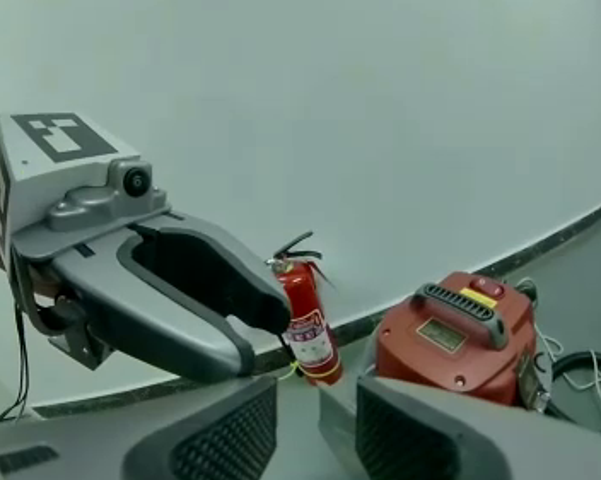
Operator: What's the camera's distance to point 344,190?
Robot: around 67 centimetres
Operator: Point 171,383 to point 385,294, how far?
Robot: around 83 centimetres
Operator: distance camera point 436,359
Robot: around 28 centimetres
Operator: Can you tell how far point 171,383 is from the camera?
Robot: around 80 centimetres
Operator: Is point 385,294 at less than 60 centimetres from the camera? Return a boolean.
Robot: false
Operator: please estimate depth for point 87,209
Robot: around 11 centimetres
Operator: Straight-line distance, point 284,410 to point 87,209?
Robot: around 79 centimetres
